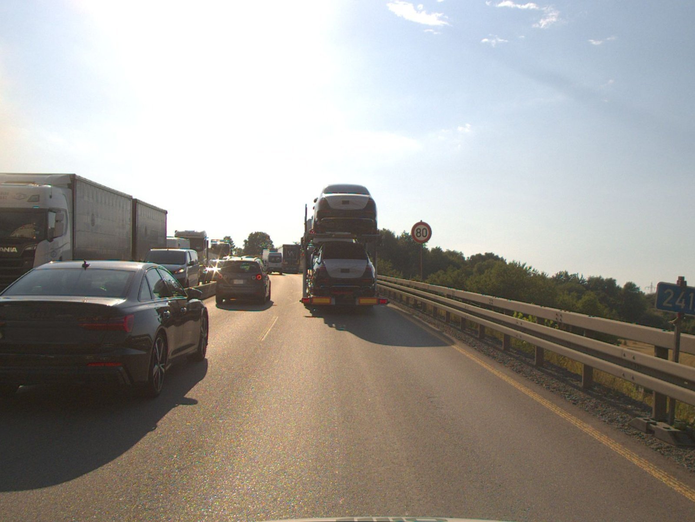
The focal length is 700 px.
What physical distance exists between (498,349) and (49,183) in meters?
15.4

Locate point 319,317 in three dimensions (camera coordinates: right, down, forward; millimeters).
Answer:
(-764, 1479, 19412)

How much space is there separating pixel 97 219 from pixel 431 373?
61.4 feet

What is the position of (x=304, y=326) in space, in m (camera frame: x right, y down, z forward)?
(-1.02, 1.47, 16.51)

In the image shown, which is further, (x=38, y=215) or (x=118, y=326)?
(x=38, y=215)

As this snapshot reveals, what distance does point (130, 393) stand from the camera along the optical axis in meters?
6.56

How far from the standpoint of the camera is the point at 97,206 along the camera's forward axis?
25280 millimetres

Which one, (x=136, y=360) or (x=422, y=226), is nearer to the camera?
(x=136, y=360)

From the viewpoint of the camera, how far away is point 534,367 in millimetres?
10598

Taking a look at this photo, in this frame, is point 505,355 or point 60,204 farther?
point 60,204

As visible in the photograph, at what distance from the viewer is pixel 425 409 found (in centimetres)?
733

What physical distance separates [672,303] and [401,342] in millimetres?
7556

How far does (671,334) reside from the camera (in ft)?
22.5

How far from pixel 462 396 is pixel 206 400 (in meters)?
2.93

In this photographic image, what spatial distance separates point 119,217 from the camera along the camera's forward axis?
93.5 feet

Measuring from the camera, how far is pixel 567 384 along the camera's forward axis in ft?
30.1

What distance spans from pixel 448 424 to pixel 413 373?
2975 mm

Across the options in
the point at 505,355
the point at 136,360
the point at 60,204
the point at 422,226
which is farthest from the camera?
the point at 422,226

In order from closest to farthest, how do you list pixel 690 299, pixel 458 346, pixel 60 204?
pixel 690 299 → pixel 458 346 → pixel 60 204

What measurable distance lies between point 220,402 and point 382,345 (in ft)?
19.4

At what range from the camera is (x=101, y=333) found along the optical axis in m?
6.39

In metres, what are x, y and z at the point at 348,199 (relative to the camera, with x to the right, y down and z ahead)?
(0.02, -1.65, 19.90)

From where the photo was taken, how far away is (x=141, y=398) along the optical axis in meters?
6.97
